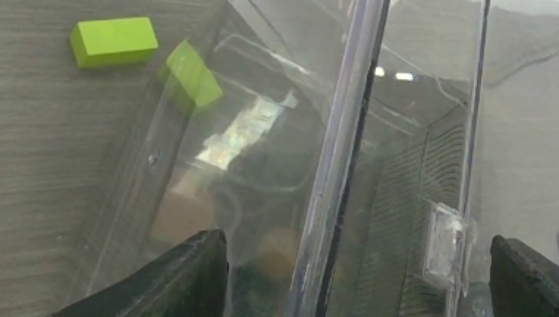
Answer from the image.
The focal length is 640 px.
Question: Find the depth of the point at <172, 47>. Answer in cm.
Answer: 49.8cm

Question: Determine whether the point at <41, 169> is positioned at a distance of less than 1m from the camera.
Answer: yes

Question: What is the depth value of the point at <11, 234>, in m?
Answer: 0.405m

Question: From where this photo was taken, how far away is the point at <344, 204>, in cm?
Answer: 13.2cm

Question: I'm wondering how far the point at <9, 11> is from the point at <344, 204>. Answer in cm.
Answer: 38.3cm

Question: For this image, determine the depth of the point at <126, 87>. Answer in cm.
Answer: 47.0cm

